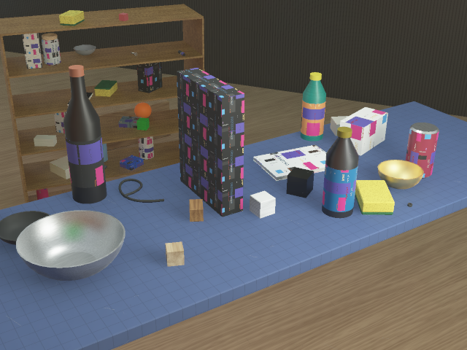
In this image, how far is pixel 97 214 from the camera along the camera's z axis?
1.25m

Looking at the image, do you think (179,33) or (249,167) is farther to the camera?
(179,33)

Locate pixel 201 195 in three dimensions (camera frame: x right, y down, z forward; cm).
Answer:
(-7.3, 4.5, 142.4)

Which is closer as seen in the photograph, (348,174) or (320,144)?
(348,174)

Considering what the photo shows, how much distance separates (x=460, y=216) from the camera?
290.2 cm

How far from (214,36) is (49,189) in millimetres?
1862

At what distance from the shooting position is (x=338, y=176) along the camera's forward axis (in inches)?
51.75

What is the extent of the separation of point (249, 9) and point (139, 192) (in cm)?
305.0

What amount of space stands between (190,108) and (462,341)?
1370 millimetres

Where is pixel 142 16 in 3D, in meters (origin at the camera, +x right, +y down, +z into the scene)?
(-0.386, -0.674, 2.697)

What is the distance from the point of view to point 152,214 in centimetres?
136.6

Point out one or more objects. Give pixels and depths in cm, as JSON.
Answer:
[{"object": "cube", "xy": [174, 254], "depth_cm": 118.6}, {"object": "box", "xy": [366, 128], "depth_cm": 161.7}]

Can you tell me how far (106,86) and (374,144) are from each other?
148.0 cm

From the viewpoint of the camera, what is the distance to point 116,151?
308.6cm

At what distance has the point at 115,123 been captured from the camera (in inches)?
116.47

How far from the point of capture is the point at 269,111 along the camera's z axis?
405.5 centimetres

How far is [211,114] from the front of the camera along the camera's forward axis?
1.29m

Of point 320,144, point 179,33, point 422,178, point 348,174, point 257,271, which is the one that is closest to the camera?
point 257,271
